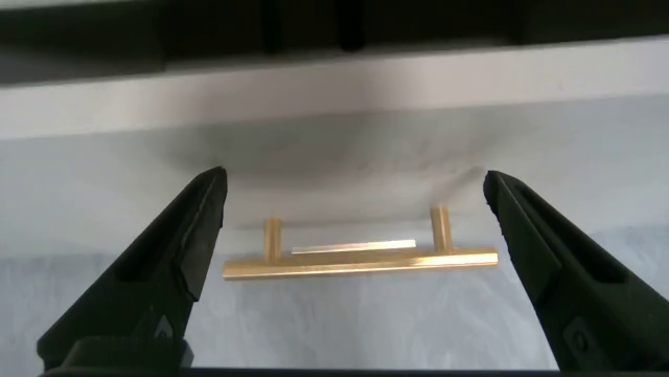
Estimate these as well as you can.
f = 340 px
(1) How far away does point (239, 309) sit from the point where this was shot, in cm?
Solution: About 42.2 cm
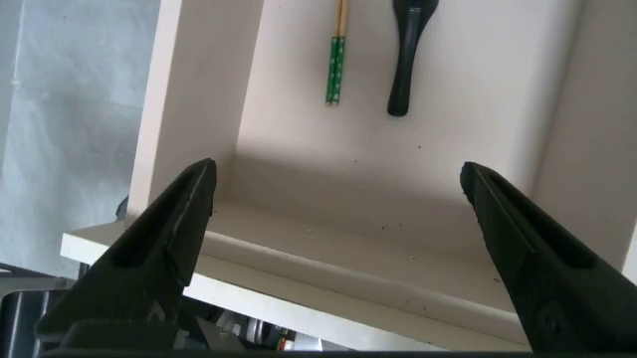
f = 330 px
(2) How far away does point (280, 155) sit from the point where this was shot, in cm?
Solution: About 38.4 cm
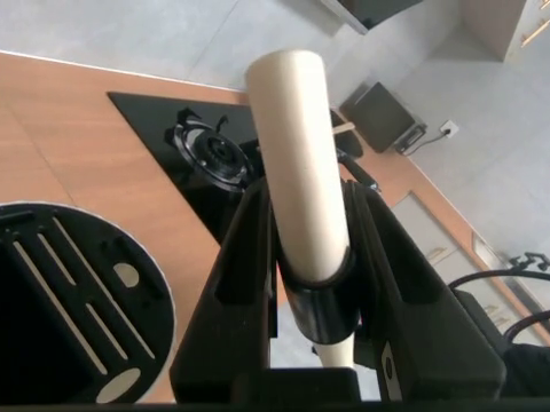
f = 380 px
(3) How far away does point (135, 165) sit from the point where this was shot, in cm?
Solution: About 63.1 cm
